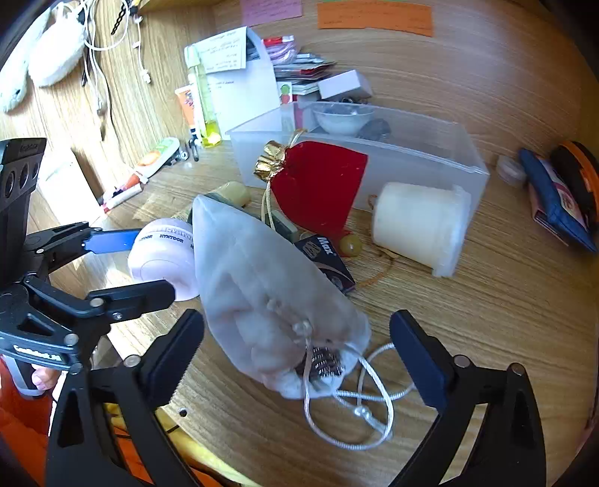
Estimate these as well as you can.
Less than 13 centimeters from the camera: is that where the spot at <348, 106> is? no
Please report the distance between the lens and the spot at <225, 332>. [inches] 3.9 inches
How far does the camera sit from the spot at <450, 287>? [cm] 15.0 centimeters
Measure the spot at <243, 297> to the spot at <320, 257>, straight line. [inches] 3.1 inches
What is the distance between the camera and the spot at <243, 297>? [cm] 9.5 centimeters
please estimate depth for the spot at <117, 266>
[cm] 20.0 centimeters
